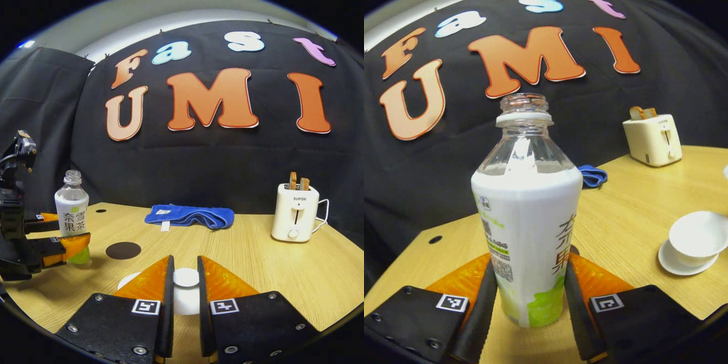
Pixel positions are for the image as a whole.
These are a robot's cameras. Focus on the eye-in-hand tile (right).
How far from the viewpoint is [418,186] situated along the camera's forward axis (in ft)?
1.684

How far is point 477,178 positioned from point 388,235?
0.865 meters

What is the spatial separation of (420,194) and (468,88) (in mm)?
461

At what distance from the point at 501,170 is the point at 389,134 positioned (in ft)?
2.156

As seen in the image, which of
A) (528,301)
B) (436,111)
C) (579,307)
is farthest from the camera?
(436,111)

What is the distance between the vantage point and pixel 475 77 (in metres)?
0.437

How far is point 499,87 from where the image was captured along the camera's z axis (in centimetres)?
46.9

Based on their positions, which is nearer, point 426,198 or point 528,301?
point 528,301

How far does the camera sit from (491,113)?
0.501 m

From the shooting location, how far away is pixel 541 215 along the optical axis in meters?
0.076

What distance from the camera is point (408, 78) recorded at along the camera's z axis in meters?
0.365

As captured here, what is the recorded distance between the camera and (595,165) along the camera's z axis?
0.635m

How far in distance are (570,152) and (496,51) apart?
48.3 cm

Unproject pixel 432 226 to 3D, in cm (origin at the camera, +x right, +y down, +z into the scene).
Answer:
(-45.6, 21.4, 58.5)

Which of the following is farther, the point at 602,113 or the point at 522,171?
the point at 602,113

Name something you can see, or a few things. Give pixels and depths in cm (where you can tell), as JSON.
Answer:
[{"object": "toaster", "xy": [652, 139], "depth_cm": 44.0}, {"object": "water bottle", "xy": [527, 209]}, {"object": "open teacup", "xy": [700, 237]}, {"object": "tabletop", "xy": [643, 209]}, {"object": "blue cloth", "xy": [592, 175]}]

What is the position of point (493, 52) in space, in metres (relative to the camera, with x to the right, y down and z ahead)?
(-0.158, -0.489, 0.409)

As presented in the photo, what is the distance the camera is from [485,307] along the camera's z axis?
6.7 centimetres
